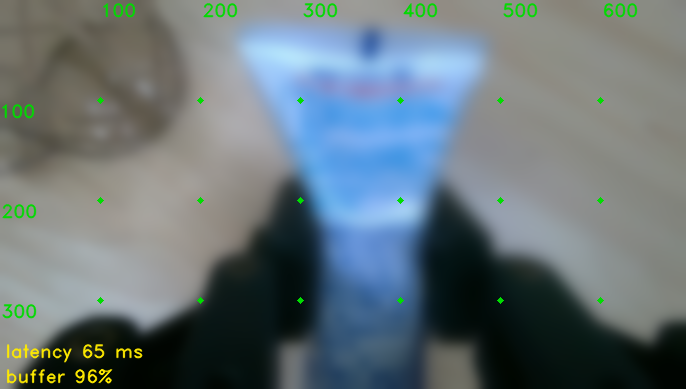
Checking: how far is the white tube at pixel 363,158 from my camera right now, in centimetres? 8.3 cm
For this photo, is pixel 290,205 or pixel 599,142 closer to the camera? Pixel 290,205
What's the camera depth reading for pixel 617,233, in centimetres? 15.9 cm
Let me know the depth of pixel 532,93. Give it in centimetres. 17.3 cm
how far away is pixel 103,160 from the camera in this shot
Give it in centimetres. 16.2 cm
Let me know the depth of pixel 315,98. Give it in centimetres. 8.5 cm
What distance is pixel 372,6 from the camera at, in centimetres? 18.2 cm
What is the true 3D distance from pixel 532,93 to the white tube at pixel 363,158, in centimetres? 12.5 cm
